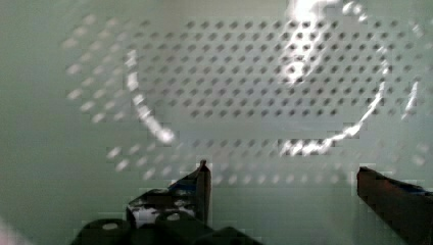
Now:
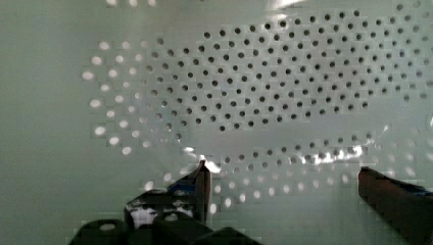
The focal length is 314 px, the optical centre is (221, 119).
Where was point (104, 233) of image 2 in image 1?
on the gripper
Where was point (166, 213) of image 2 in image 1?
on the gripper
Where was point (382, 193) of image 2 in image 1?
on the gripper
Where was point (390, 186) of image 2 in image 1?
on the gripper
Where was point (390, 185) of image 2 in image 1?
on the gripper
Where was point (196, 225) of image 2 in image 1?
on the gripper
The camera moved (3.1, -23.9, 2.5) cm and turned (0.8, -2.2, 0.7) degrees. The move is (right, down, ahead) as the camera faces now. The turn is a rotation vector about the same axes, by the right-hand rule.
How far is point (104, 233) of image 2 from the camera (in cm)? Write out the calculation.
In image 1: it moves with the camera, so can't triangulate
Depth by eye ~ 9.4 cm
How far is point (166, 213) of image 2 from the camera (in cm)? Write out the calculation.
In image 1: it moves with the camera, so can't triangulate
Depth by eye ~ 10.5 cm
